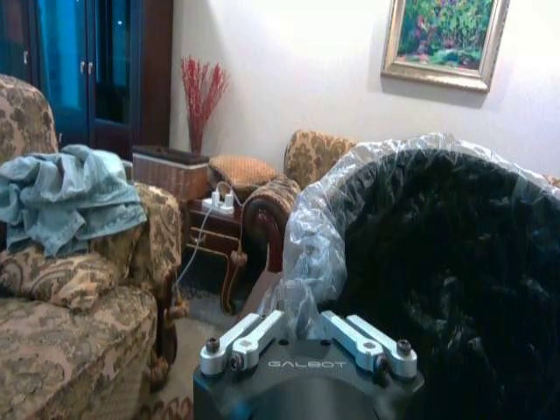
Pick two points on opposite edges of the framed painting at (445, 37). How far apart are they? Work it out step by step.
Real span ≈ 79.2 cm
Edges: (388, 28), (498, 46)
Span in pixels = √((498 − 388)² + (46 − 28)²) = 111 px
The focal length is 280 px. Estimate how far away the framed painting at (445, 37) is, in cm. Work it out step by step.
Distance from the camera = focal length × real span / span in pixels = 280 × 79.2 / 111 = 199.8 cm
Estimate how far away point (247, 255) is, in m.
1.72
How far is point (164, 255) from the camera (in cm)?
114.8
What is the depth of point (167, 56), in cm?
245.2
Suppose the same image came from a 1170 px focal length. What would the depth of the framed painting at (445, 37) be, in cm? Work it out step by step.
Distance from the camera = focal length × real span / span in pixels = 1170 × 79.2 / 111 = 834.8 cm
